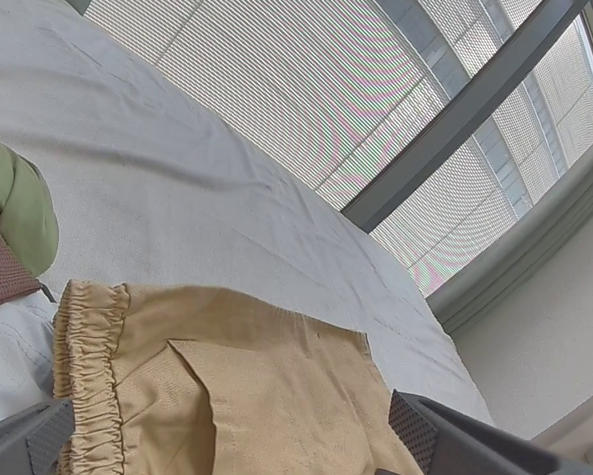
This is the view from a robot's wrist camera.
The surface at 228,150 sits 31.0 inches from the camera.
The depth of the surface at 328,213 is 45.1 inches.
The z-distance from the camera to the surface at 221,441 is 6.4 inches.
Measured from the camera, the surface at 440,383 is 31.0 inches away.
The surface at 84,250 has a depth from the camera of 10.0 inches.
